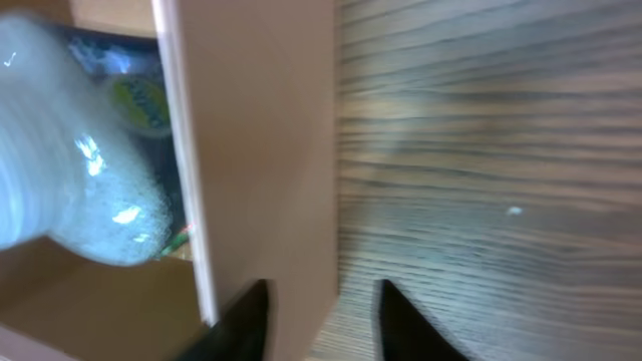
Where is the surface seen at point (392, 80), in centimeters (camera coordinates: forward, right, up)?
(15.1, 3.5, 4.6)

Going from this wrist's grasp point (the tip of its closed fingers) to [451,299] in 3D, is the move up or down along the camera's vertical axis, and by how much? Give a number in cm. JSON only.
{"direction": "down", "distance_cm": 2.9}

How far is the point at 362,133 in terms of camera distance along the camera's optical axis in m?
0.16

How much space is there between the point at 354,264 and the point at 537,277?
89 mm

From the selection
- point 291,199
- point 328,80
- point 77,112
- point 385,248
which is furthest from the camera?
point 385,248

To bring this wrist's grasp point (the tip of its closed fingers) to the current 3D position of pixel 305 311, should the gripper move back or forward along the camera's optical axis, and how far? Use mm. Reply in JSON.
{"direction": "forward", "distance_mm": 58}

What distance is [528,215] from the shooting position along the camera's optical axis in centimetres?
14.5

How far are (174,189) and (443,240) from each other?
129 mm

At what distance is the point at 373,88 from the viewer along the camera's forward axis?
15.5 cm

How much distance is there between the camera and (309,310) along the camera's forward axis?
15.7cm

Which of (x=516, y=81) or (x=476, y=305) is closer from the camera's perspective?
(x=516, y=81)

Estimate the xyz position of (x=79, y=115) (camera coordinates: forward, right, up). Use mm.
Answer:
(84, -62, 17)

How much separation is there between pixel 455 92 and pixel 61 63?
141mm

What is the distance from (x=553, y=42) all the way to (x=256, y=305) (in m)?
0.14

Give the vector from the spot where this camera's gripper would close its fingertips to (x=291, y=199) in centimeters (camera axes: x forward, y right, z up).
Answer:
(3.3, -1.0, 2.7)

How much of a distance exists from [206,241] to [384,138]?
10.4cm

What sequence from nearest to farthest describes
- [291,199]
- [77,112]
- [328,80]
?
1. [77,112]
2. [291,199]
3. [328,80]

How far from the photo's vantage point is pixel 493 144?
0.14 m

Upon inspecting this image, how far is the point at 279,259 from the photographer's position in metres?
0.12

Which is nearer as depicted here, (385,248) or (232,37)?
(232,37)

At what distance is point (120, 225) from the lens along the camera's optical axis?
0.306ft

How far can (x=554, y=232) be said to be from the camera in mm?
143

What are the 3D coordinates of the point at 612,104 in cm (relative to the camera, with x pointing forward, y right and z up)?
(12.3, 11.2, 2.8)

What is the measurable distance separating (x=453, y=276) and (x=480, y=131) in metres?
0.07

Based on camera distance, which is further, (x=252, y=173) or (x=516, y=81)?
(x=516, y=81)

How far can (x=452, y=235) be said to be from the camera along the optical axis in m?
0.16

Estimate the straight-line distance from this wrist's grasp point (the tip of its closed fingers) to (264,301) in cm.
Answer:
1.6
